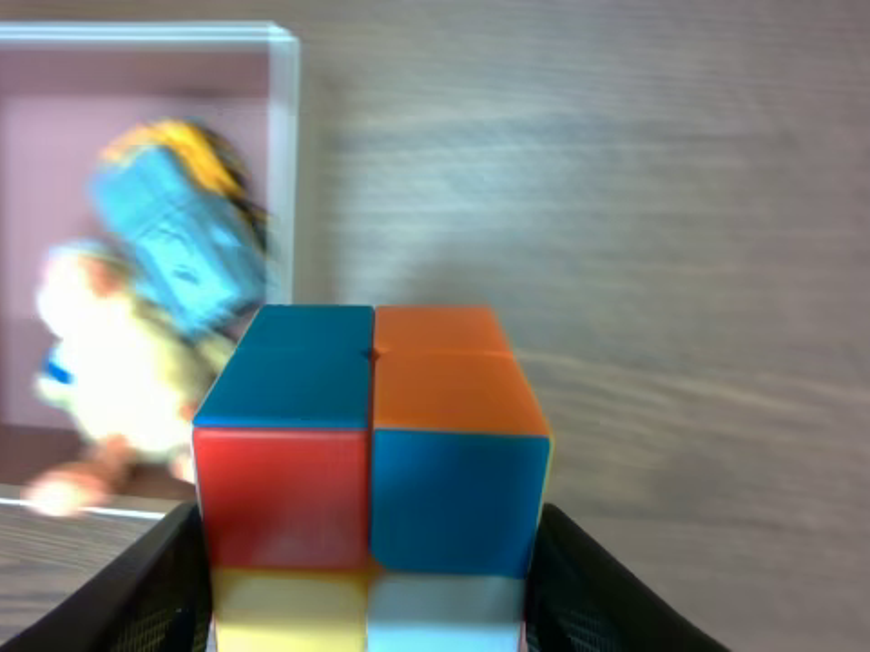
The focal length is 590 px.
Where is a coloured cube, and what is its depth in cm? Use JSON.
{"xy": [463, 442], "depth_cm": 8.3}
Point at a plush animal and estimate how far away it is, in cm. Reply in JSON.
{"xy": [127, 377], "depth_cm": 26.3}
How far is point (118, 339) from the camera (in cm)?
27.0
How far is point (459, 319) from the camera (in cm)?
12.3
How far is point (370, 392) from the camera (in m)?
0.093
